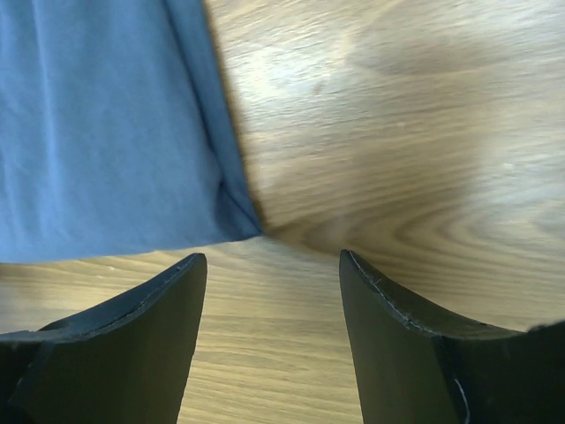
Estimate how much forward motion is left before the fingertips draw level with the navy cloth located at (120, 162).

Approximately 45 mm.

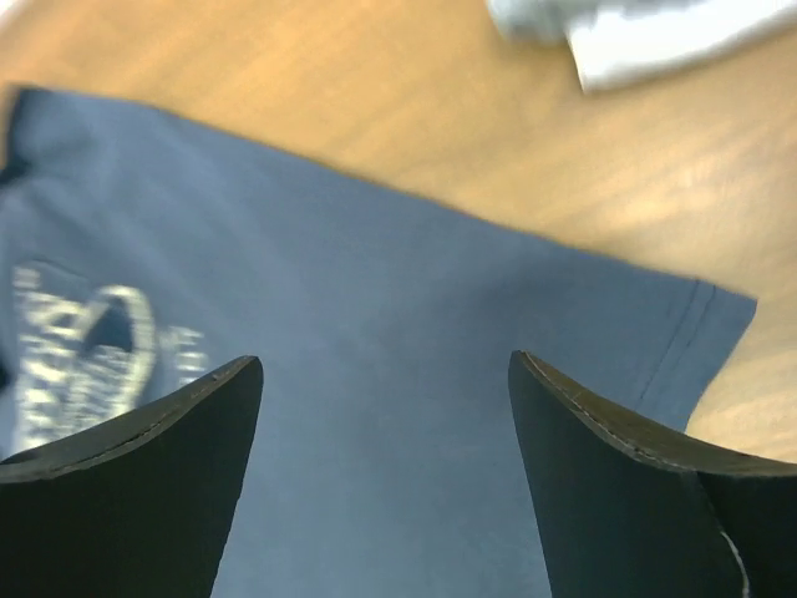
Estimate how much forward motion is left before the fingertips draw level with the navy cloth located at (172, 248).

Approximately 144 mm.

